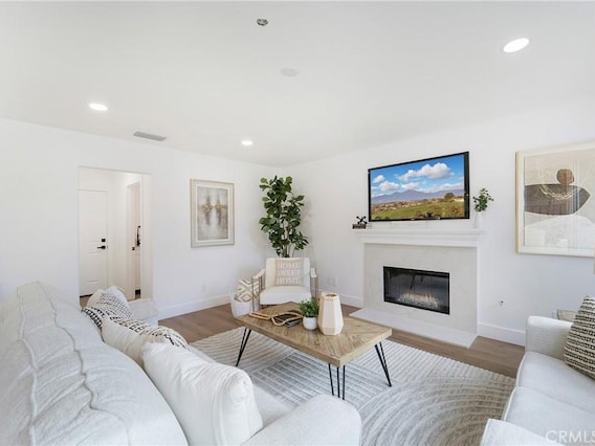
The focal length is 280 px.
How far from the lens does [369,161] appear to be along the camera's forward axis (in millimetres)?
4173

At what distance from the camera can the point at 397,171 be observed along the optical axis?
3.83 meters

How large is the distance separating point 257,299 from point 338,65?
311 centimetres

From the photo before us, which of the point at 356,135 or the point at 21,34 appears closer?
the point at 21,34

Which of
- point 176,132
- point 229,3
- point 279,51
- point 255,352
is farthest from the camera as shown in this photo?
point 176,132

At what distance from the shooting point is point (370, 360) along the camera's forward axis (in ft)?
8.56

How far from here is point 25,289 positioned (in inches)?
74.2

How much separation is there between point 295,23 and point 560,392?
7.60ft

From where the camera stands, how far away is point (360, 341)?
200 cm

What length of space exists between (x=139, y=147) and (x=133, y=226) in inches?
81.7

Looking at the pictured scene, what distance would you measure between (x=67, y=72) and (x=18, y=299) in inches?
62.4

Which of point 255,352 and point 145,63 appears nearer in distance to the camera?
point 145,63

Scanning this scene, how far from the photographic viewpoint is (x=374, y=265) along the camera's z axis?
4108 mm

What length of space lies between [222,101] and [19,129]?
226 centimetres

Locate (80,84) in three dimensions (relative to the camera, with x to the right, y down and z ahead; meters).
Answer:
(-1.68, -1.08, 2.28)

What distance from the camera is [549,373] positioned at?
1.44 metres

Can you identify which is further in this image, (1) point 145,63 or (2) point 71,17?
(1) point 145,63

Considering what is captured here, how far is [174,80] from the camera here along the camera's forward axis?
222cm

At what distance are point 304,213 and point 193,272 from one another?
2.09 m

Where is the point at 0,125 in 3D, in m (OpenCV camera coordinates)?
(-2.95, -0.98, 2.97)

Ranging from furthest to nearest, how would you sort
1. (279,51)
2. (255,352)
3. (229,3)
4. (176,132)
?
(176,132) > (255,352) > (279,51) > (229,3)

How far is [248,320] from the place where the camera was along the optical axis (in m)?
2.50

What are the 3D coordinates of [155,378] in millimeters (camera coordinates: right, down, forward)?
(-486, 536, 1002)
